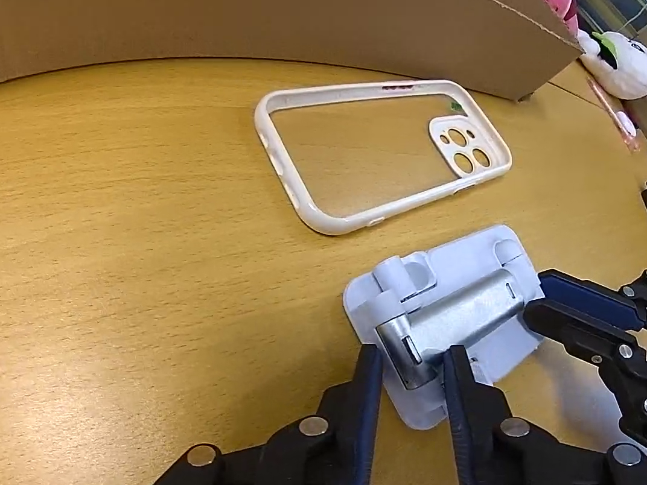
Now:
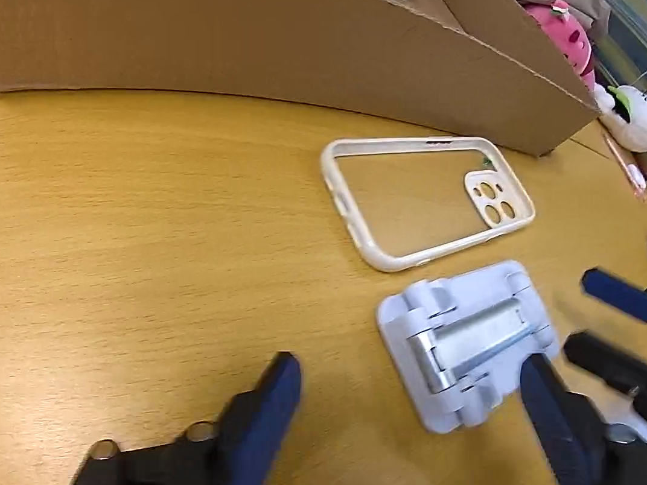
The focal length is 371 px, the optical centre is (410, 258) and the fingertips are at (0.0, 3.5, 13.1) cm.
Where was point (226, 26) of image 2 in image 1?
out of view
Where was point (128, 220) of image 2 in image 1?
[44, 210]
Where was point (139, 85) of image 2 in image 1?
[63, 66]
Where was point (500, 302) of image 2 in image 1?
[486, 276]
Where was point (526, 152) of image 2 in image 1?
[502, 97]
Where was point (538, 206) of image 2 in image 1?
[515, 153]
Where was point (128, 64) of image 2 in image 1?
[48, 46]
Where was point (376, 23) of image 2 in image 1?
out of view
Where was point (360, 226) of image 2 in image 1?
[297, 185]
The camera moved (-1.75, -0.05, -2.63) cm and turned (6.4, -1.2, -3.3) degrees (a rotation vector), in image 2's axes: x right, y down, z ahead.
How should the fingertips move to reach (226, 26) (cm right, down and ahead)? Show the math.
In image 1: out of view, so can't triangulate
Depth by eye: about 11.9 cm
Right of the camera: about -7.7 cm
Down from the camera: about -9.7 cm
From the fingertips = (right, down, depth) - fingertips = (-7.7, -9.7, 11.9) - (0.0, 3.5, 13.1) = (-7.7, -13.2, -1.2) cm
Between the fingers? no
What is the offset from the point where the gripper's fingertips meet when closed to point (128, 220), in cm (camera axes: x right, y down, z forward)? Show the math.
In image 1: (44, 210)
Lens distortion: too large to triangulate
Depth by eye: about 11.3 cm
Right of the camera: about -10.9 cm
Down from the camera: about -1.5 cm
From the fingertips = (right, down, depth) - fingertips = (-10.9, -1.5, 11.3) - (0.0, 3.5, 13.1) = (-10.9, -5.0, -1.8) cm
Between the fingers? no
